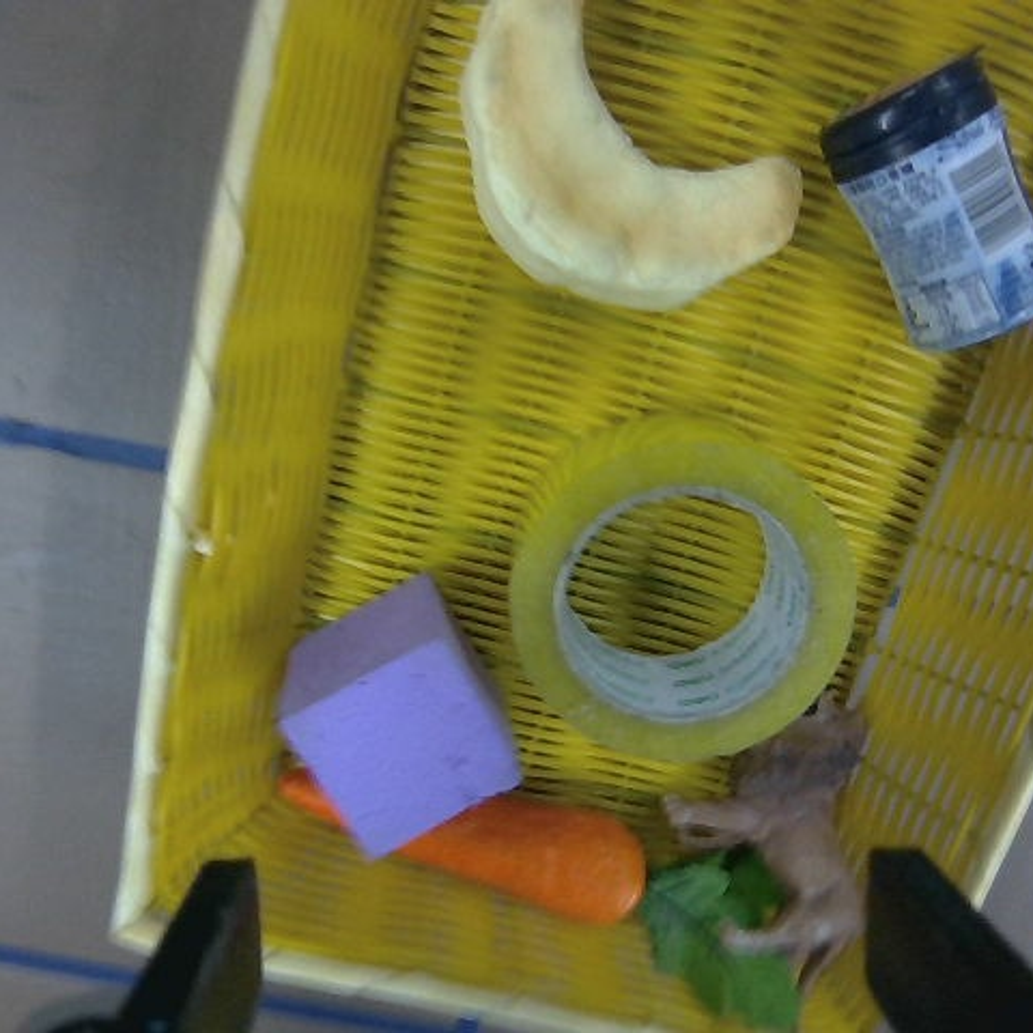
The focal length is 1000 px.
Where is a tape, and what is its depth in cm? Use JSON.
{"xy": [709, 700], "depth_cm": 34.1}
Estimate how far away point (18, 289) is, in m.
0.357
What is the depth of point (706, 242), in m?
0.307
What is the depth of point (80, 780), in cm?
41.4
